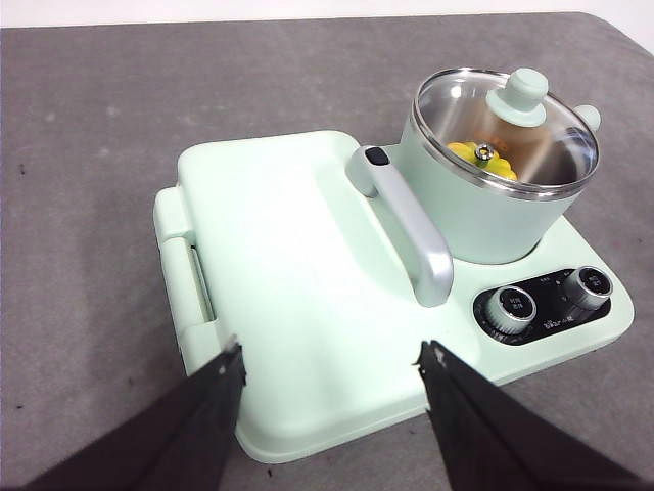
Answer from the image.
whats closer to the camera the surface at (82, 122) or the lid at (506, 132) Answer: lid at (506, 132)
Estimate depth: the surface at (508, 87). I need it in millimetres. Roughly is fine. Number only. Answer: 364
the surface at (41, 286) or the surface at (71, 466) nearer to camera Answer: surface at (71, 466)
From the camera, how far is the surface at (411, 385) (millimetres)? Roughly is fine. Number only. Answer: 288
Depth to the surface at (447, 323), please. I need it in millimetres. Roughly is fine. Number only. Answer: 317
